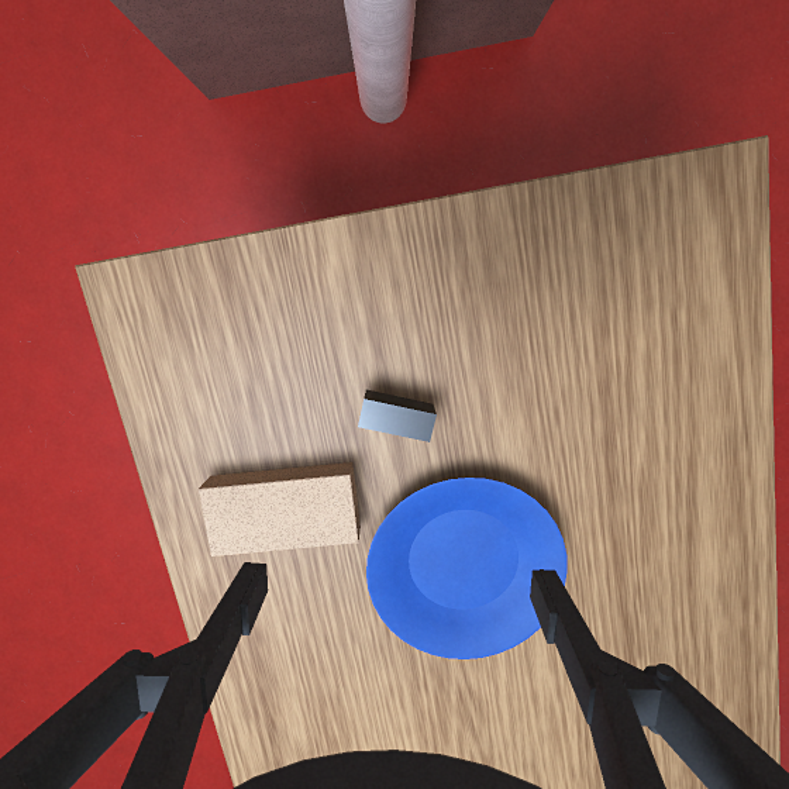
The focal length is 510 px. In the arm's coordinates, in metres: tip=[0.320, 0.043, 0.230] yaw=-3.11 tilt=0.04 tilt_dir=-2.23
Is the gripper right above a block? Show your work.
Block: pixel (398, 416)
Spot straight below the gripper: (393, 406)
Gap right in the image ~ 0.004 m
Gap up in the image ~ -0.008 m
Image right, in the arm's axes = (cos(yaw), sin(yaw)) = (cos(-3.11), sin(-3.11)) = (-1.000, -0.032)
Image up, in the arm's axes = (-sin(yaw), cos(yaw)) = (0.032, -1.000)
Move = gap right * image right + gap up * image up = 0.004 * (-1.000, -0.032) + (-0.008) * (0.032, -1.000) = (-0.004, 0.008) m
New position = tip + move = (0.320, 0.043) + (-0.004, 0.008) = (0.316, 0.051) m
Length of the move = sqrt((-0.004)**2 + 0.008**2) = 0.009 m
Lined up (within 0.02 m)? 0.009 < 0.02, so yes
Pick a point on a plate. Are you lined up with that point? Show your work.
Plate: pixel (462, 567)
Spot straight below the gripper: (393, 406)
Gap right in the image ~ 0.072 m
Gap up in the image ~ -0.171 m
Image right, in the arm's axes = (cos(yaw), sin(yaw)) = (cos(-3.11), sin(-3.11)) = (-1.000, -0.032)
Image up, in the arm's axes = (-sin(yaw), cos(yaw)) = (0.032, -1.000)
Move = gap right * image right + gap up * image up = 0.072 * (-1.000, -0.032) + (-0.171) * (0.032, -1.000) = (-0.077, 0.169) m
New position = tip + move = (0.320, 0.043) + (-0.077, 0.169) = (0.243, 0.212) m
Length of the move = sqrt((-0.077)**2 + 0.169**2) = 0.186 m
Lined up (within 0.02 m)? 0.186 >= 0.02, so no
